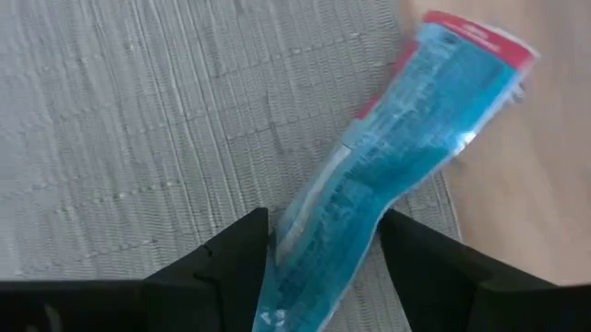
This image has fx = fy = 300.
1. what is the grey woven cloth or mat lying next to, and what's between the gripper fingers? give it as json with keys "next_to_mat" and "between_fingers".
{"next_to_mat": "light brown surface", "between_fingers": "blue plastic packet"}
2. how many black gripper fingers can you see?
there are two black gripper fingers.
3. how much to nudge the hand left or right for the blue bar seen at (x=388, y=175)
19 mm right
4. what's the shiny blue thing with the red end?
a long, narrow plastic packet or wrapper
